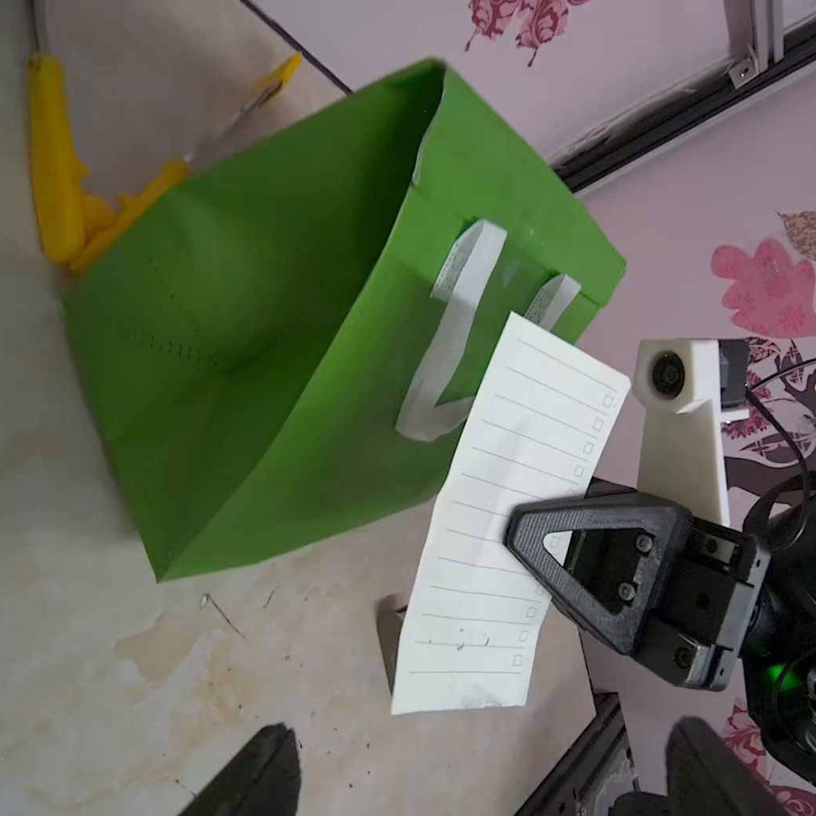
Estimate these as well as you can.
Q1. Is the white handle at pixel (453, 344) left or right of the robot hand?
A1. left

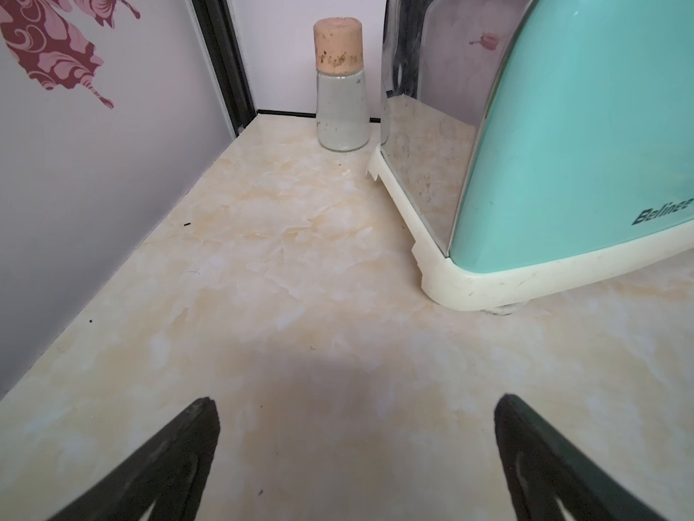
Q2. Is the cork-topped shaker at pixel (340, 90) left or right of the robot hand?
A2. left

